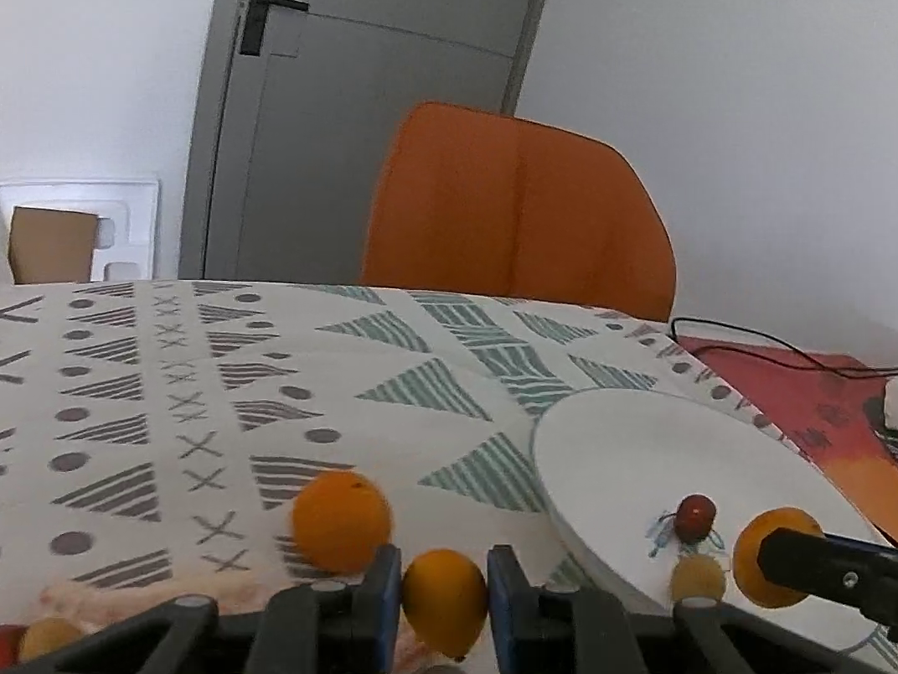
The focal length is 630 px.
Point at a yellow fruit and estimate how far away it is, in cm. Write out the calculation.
Pixel: (442, 584)
Edges: (422, 641), (467, 557)
Apparent size = √((467 - 422)² + (641 - 557)²) = 95 px
Real size ≈ 2.1 cm
Distance = focal length × real size / apparent size = 630 × 2.1 / 95 = 13.9 cm
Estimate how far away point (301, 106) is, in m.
1.466
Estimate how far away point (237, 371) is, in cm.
35.3
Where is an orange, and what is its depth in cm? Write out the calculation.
Pixel: (339, 512)
Edges: (308, 560), (372, 482)
Apparent size = √((372 - 308)² + (560 - 482)²) = 101 px
Real size ≈ 4.1 cm
Distance = focal length × real size / apparent size = 630 × 4.1 / 101 = 25.6 cm
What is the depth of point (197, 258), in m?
1.572
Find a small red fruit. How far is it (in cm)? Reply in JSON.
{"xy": [694, 520], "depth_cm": 30.1}
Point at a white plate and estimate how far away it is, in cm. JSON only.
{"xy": [619, 459], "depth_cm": 34.4}
